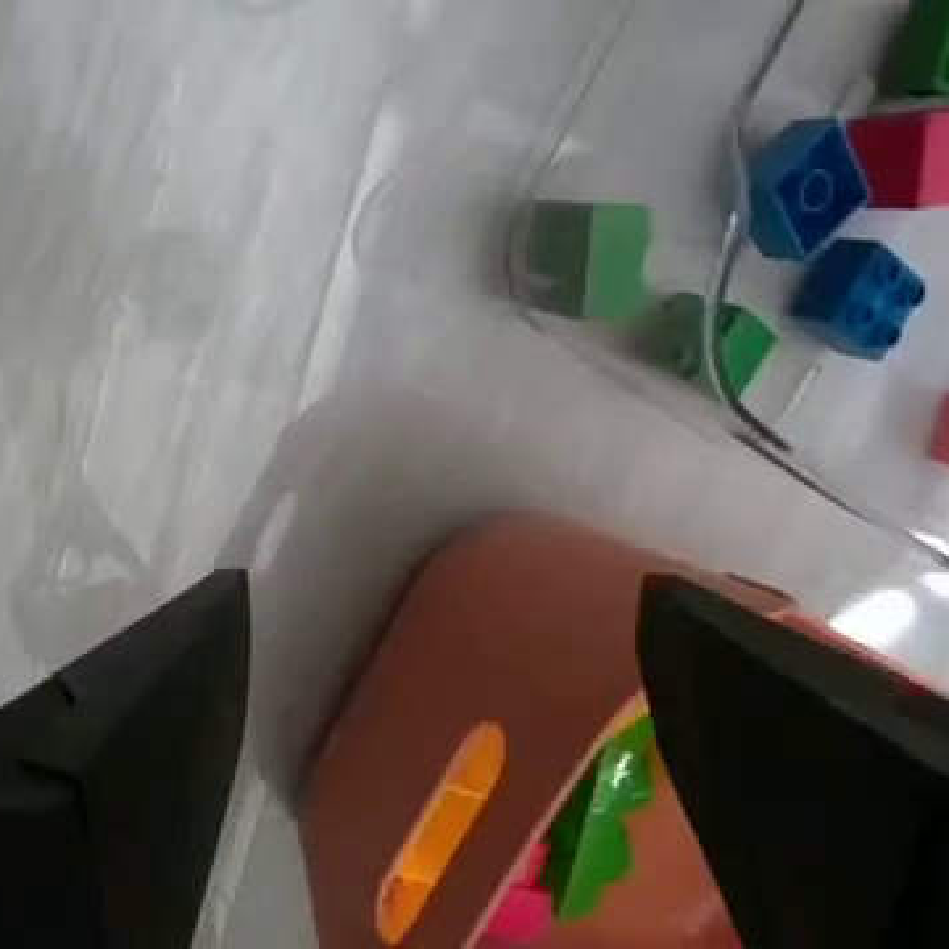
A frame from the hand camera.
> If this photo were flipped vertically, which side of the green block seen at (586, 241) would the blue brick seen at (810, 188) appear on, left or right?
right
> Seen from the wrist camera, if the arm fetches the green cube seen at (673, 320) and brings it back to the gripper's starting point, is the trip back a move to the left?
yes
> If the gripper's lateral error is its position minus the blue brick seen at (810, 188)'s, with leftward positive in the camera view, is that error positive or negative?
positive
> Should someone push the green cube seen at (673, 320) rightward, as the camera sees it, to bring it within the gripper's reach?
no
